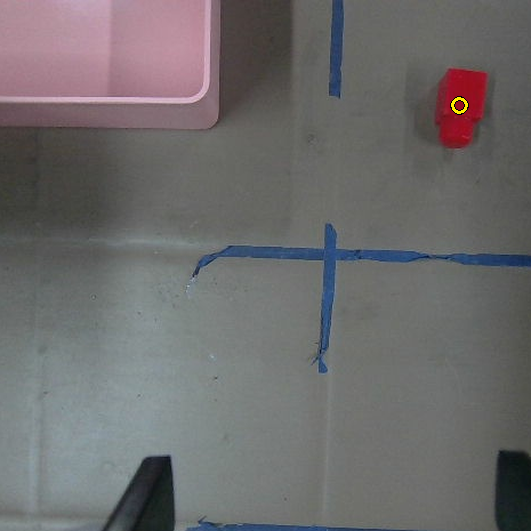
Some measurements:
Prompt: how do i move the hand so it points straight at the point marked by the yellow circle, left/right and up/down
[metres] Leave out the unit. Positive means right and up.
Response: [0.120, 0.161]

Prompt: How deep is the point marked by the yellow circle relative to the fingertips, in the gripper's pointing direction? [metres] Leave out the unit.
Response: 0.281

